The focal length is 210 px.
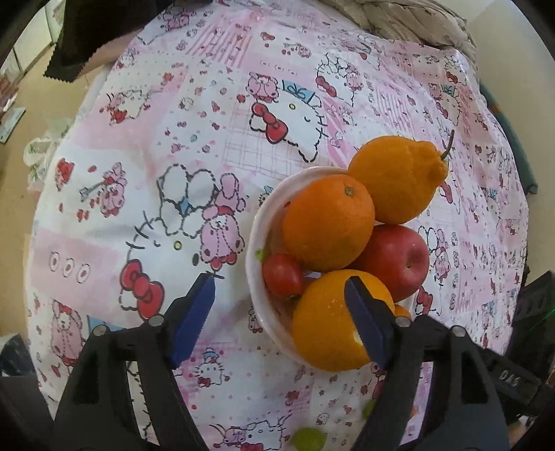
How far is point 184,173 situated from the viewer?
173 millimetres

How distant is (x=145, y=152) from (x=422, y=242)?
0.891ft

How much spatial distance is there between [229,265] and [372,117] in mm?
316

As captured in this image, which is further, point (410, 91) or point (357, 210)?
point (410, 91)

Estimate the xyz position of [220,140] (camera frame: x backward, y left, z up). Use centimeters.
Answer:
(-19.4, 5.8, 8.0)

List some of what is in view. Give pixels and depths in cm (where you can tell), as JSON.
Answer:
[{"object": "large orange", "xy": [326, 330], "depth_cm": 11.8}, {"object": "white bowl", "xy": [258, 229], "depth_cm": 16.7}, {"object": "stem", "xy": [449, 145]}, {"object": "red apple", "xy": [395, 260], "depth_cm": 15.9}, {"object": "small tomato", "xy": [281, 276], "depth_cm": 15.3}]

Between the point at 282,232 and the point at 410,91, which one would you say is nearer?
the point at 282,232

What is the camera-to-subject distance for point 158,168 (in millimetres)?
165

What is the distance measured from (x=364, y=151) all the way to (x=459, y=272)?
0.30 m

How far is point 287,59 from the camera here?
0.888 feet

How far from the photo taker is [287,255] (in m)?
0.16

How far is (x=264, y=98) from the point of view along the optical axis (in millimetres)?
231

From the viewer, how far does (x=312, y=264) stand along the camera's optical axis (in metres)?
0.15

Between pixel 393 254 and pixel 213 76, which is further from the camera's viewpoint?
pixel 213 76

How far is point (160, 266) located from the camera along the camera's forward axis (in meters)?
0.15

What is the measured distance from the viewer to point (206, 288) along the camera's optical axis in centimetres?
10.4

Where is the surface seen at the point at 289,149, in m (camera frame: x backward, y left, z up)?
(-0.219, -0.012, 0.077)
